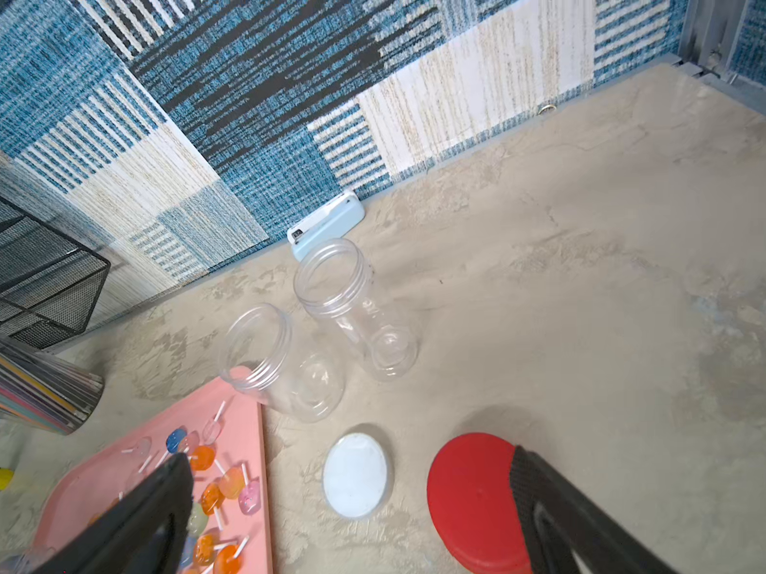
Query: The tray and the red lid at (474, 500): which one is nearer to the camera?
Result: The red lid.
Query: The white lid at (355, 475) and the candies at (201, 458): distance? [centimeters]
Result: Approximately 17.2 centimetres.
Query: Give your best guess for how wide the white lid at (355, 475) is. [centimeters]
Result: Approximately 5.5 centimetres.
